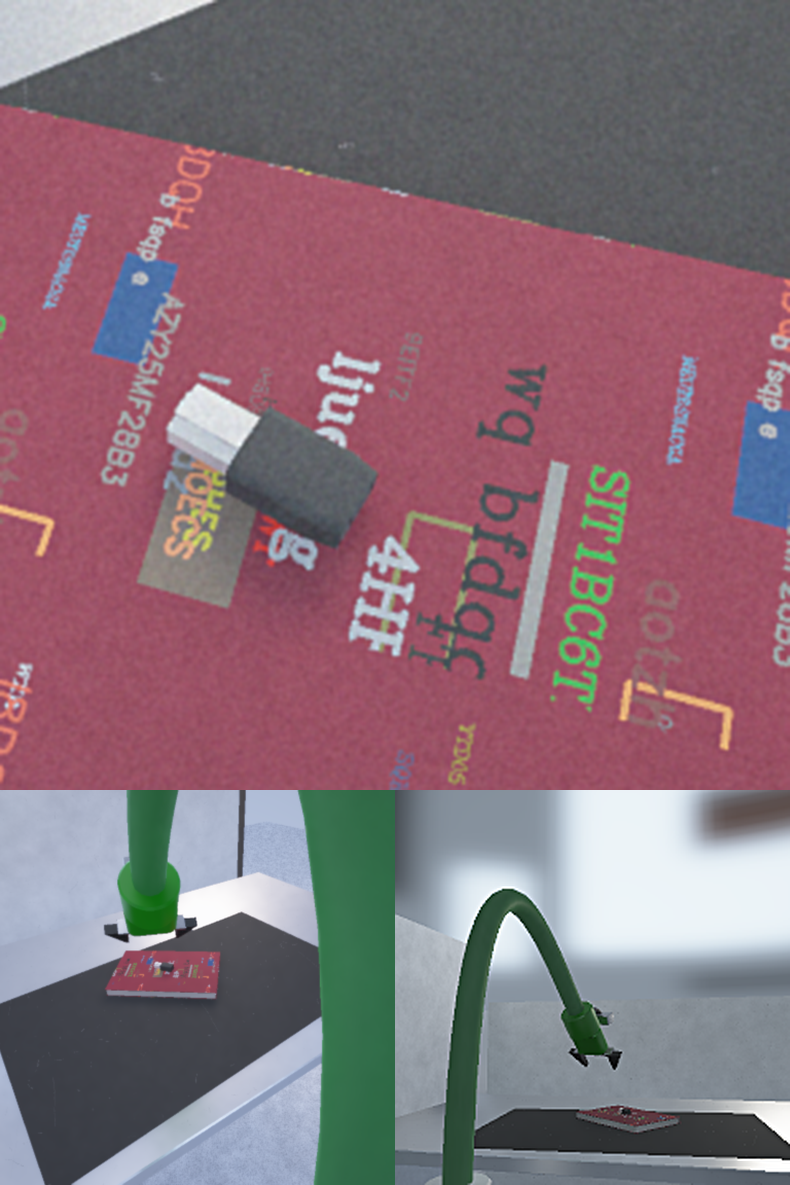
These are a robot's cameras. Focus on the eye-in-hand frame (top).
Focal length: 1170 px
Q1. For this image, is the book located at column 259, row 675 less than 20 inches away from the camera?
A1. yep

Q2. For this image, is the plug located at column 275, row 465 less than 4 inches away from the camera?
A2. nope

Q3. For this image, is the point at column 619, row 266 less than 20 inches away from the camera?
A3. yep

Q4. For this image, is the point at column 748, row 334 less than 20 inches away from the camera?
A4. yep

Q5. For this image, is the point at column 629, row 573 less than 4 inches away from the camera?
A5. nope

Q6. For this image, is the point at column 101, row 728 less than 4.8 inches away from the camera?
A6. nope

